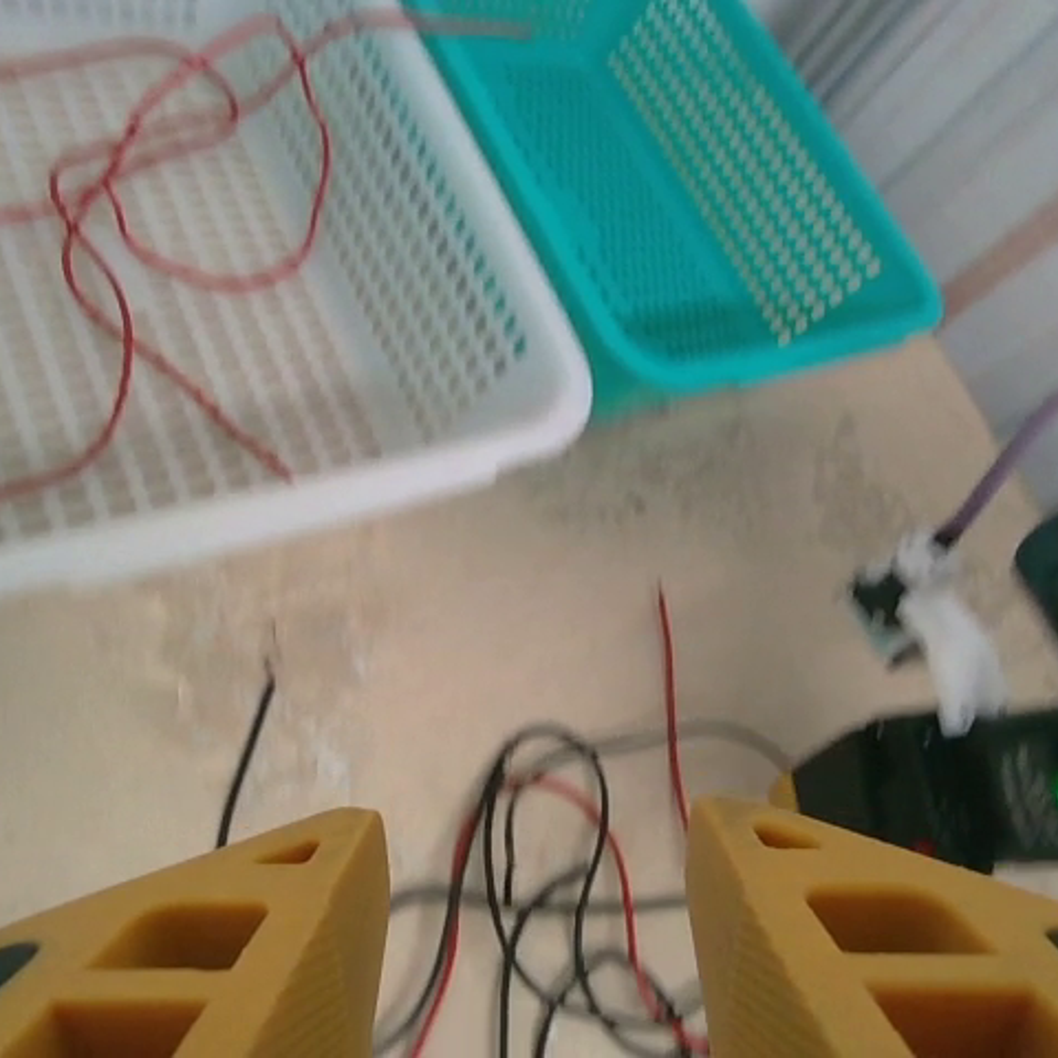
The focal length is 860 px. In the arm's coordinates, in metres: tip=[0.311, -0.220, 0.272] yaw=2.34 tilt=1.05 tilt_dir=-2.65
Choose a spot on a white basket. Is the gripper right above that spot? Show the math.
White basket: pixel (411, 369)
Going straight down, the gripper lands at: (198, 960)
Error right in the picture ≈ 0.042 m
Error up in the picture ≈ 0.247 m
Picture right, in the arm's axes = (cos(yaw), sin(yaw)) = (cos(2.34), sin(2.34)) = (-0.696, 0.718)
Picture up, in the arm's axes = (-sin(yaw), cos(yaw)) = (-0.718, -0.696)
Move = error right × picture right + error up × picture up = 0.042 × (-0.696, 0.718) + 0.247 × (-0.718, -0.696) = (-0.207, -0.142) m
New position = tip + move = (0.311, -0.220) + (-0.207, -0.142) = (0.104, -0.362) m
Distance to move = √((-0.207)² + (-0.142)²) = 0.251 m
Lined up (within 0.02 m)? 0.251 ≥ 0.02, so no
